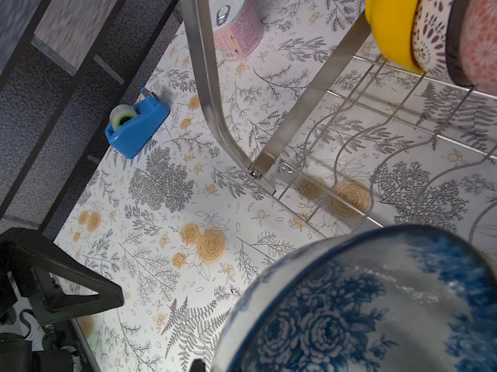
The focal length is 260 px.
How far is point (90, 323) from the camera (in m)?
0.441
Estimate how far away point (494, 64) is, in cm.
16.9
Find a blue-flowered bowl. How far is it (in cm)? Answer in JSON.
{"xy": [363, 339], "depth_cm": 13.2}
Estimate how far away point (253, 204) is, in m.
0.338
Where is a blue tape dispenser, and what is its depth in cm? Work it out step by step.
Pixel: (136, 122)
Edge pixels: (113, 146), (154, 94)
Span in the image = √((154 − 113)² + (146 − 94)²) = 66 px
True span ≈ 11.4 cm
Depth = focal length × true span ÷ span in the image = 260 × 11.4 ÷ 66 = 44.9 cm
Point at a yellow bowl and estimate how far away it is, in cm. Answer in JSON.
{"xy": [392, 8], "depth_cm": 19.9}
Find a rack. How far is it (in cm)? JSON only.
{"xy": [288, 165], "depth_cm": 32.6}
